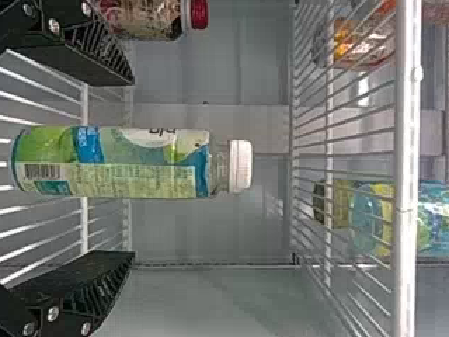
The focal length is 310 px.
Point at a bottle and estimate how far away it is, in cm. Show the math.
Position in the image: (72, 160)
Edge pixels: (11, 159), (251, 166)
Size in the image = sqrt((251 - 11)^2 + (166 - 159)^2) = 240 px
True size ≈ 18.0 cm
Depth = focal length * true size / size in the image = 310 * 18.0 / 240 = 23.2 cm
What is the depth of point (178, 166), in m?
0.232
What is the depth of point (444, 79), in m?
0.564
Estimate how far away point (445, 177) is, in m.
0.536
